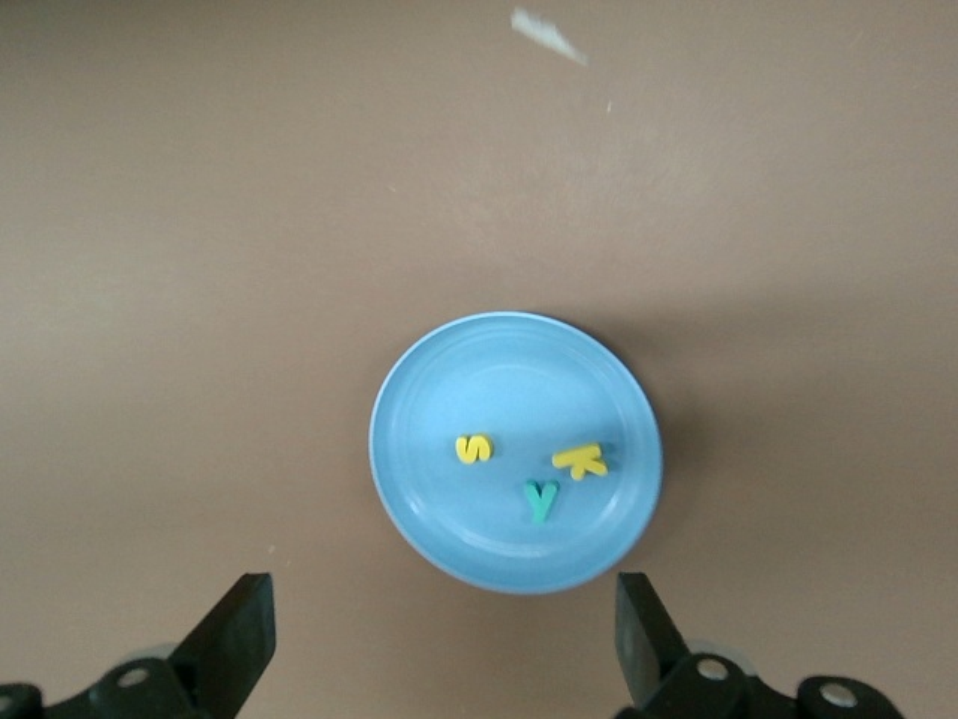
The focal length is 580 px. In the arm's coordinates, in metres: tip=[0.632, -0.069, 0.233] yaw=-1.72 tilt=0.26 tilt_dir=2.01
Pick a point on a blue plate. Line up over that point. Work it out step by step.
Blue plate: pixel (517, 378)
Spot straight below the gripper: (545, 376)
Offset right in the image ≈ -0.020 m
Offset up in the image ≈ -0.002 m
Image right, in the arm's axes = (cos(yaw), sin(yaw)) = (cos(-1.72), sin(-1.72)) = (-0.149, -0.989)
Image up, in the arm's axes = (-sin(yaw), cos(yaw)) = (0.989, -0.149)
Move = offset right × image right + offset up × image up = -0.020 × (-0.149, -0.989) + (-0.002) × (0.989, -0.149) = (0.001, 0.020) m
Goal = tip + move = (0.632, -0.069) + (0.001, 0.020) = (0.633, -0.049) m
Distance to move = √(0.001² + 0.020²) = 0.02002 m
Lined up already (within 0.02 m)? 0.02002 ≥ 0.02, so no
